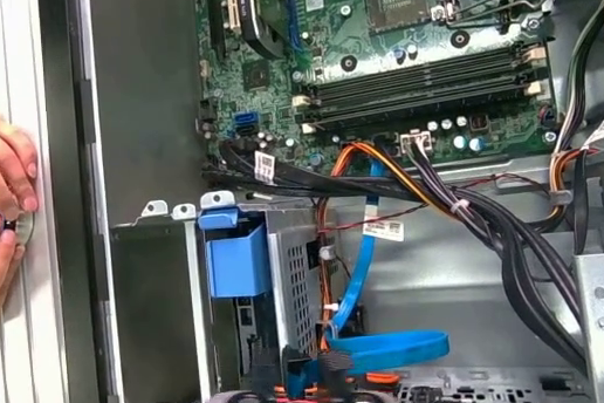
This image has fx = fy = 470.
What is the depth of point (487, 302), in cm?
31.5
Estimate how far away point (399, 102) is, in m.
0.313
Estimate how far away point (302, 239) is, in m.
0.255
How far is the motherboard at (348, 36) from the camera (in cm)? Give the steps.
Real size: about 25.4 cm
Endpoints: (198, 39), (550, 33)
Size in the image = sqrt((550 - 198)^2 + (39 - 33)^2) = 352 px
Distance from the camera = focal length * real size / size in the image = 470 * 25.4 / 352 = 33.9 cm
